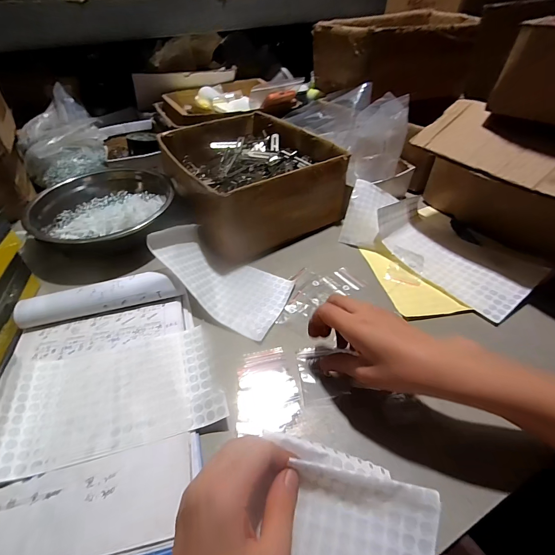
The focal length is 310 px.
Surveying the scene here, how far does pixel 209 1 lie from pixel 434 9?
0.550 meters

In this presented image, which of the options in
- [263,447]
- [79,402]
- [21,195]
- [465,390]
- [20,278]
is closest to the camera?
[263,447]

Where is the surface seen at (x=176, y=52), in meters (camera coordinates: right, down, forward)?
(-0.264, -0.581, 0.777)

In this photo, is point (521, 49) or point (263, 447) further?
point (521, 49)

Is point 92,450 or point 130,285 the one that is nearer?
point 92,450

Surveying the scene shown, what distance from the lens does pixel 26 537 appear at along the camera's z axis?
0.241 m

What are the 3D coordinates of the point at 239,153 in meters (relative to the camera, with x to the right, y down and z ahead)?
(-0.083, -0.257, 0.639)

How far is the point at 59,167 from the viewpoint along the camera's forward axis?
0.631 metres

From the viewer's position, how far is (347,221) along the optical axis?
0.557m

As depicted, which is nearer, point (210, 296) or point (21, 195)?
point (210, 296)

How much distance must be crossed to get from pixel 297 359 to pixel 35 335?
338 mm

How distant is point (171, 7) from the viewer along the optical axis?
70.3 cm

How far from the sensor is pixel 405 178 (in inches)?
25.30

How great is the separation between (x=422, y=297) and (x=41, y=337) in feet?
1.704

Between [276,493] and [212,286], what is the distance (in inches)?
11.36

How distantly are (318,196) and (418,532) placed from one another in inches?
17.74

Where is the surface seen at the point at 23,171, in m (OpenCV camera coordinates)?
(-0.542, -0.224, 0.612)

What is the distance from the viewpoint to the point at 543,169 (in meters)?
0.421

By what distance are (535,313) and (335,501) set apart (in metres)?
0.376

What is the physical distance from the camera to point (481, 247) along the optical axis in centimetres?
53.6

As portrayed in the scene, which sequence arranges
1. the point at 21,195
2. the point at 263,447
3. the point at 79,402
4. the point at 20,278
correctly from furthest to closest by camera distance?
1. the point at 21,195
2. the point at 20,278
3. the point at 79,402
4. the point at 263,447

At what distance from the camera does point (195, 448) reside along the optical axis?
0.301 metres

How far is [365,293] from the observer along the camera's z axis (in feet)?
1.552
